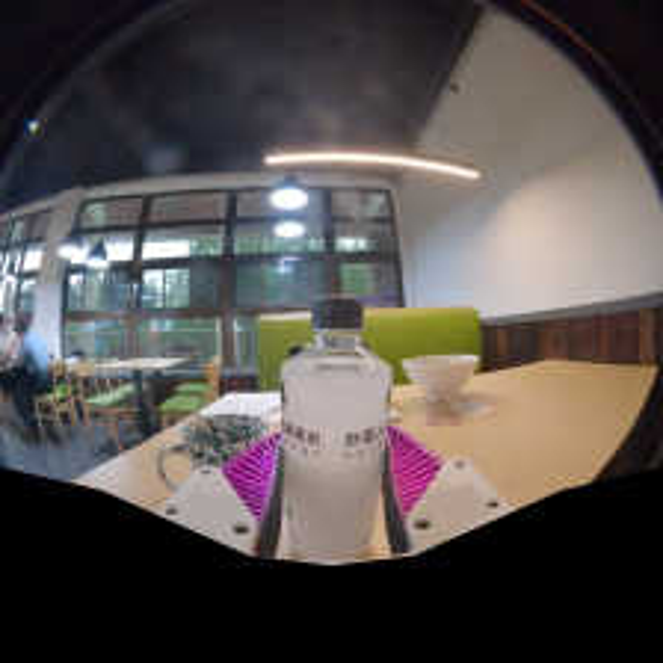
What is the depth value of the white bowl at x=442, y=377? Report lengths in m.
Answer: Around 0.54m
farther from camera: the surface at x=143, y=217 than the surface at x=389, y=324? Yes or no?
Answer: Yes
I'm trying to figure out if the surface at x=368, y=202 or the surface at x=513, y=238 is closer to the camera. Which?
Answer: The surface at x=513, y=238
Distance of the surface at x=433, y=297 from the lens? Report lengths in m.
Answer: Around 2.13m
